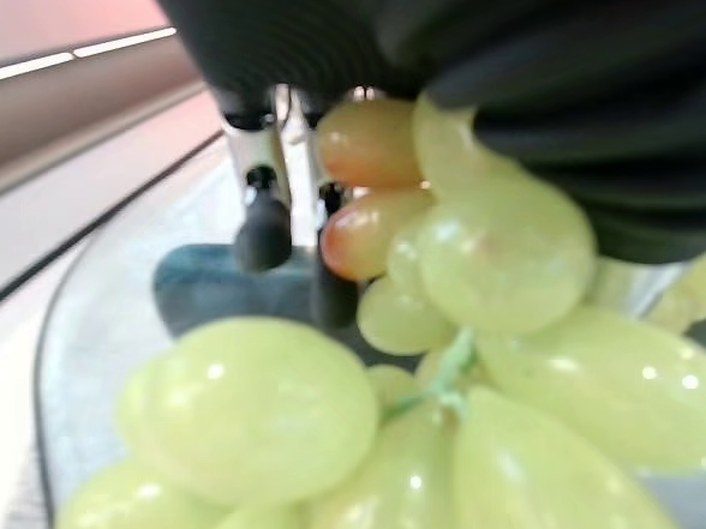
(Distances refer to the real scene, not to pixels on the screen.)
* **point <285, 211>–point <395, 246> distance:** 4.9 centimetres.
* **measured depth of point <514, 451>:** 6.0 centimetres.
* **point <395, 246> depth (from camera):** 8.6 centimetres.
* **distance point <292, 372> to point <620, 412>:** 5.5 centimetres.
